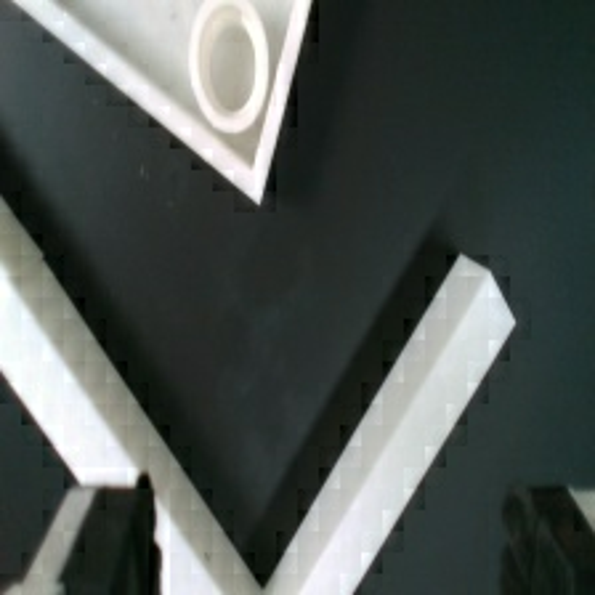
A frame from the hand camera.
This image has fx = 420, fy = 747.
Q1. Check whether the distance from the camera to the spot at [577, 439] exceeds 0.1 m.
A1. Yes.

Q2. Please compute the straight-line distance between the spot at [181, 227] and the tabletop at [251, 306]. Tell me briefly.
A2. ~0.04 m

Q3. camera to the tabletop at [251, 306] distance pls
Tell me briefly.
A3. Maybe 0.22 m.

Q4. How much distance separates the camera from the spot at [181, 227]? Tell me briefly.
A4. Looks like 0.21 m.

